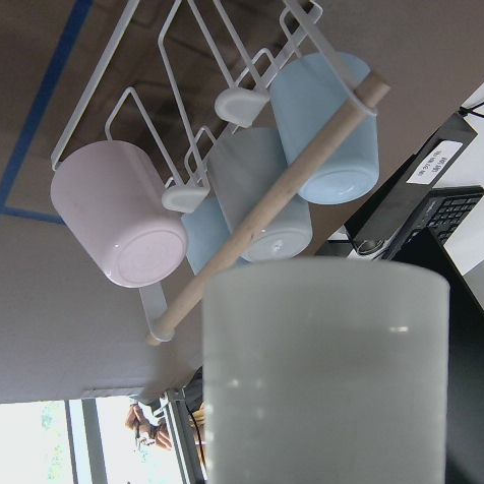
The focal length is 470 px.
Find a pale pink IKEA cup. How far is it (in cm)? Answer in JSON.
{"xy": [107, 188], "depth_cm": 29.4}
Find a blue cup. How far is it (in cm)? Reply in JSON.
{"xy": [308, 94], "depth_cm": 30.3}
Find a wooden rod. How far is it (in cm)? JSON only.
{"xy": [371, 91], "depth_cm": 23.5}
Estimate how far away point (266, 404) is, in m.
0.10
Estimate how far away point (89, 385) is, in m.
0.75
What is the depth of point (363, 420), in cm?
9.4
